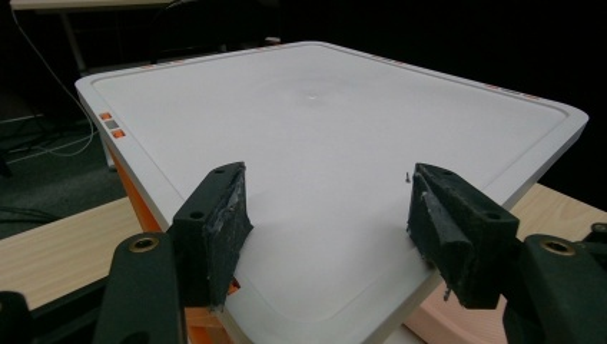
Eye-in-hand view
| the spot at (500, 321) camera distance | 9.9 in |
| Euclidean the spot at (85, 251)–the spot at (2, 217) | 55.3 in |
| camera-nearest of the spot at (497, 317) and the spot at (85, 251) | The spot at (497, 317) |
| viewer distance to the spot at (73, 175) | 59.7 in |
